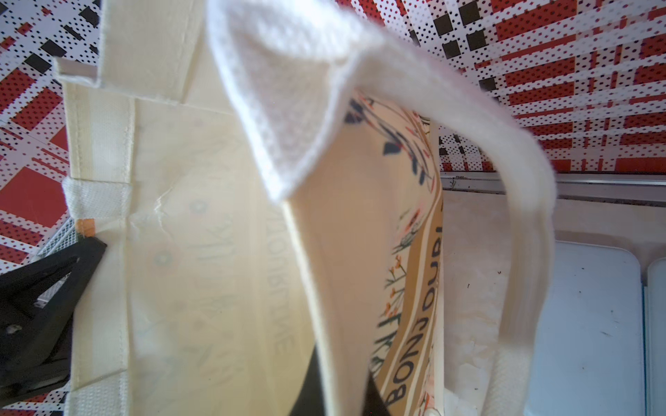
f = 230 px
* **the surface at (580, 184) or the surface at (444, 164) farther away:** the surface at (444, 164)
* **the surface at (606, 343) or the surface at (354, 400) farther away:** the surface at (606, 343)
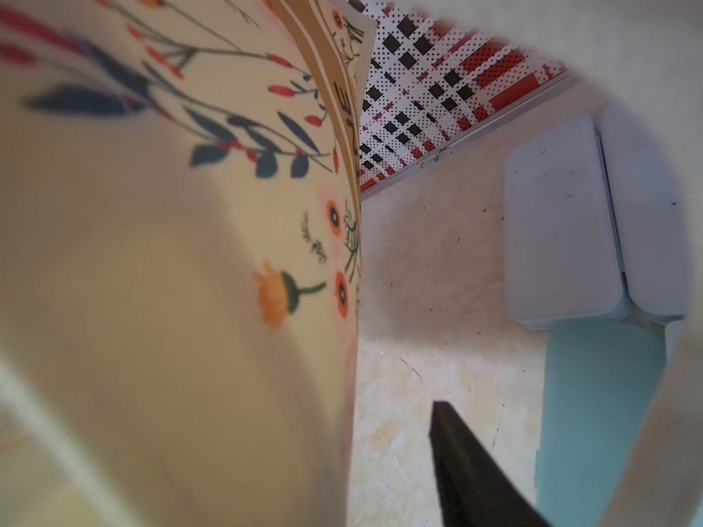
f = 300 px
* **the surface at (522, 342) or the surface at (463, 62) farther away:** the surface at (463, 62)
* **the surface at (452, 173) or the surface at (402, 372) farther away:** the surface at (452, 173)
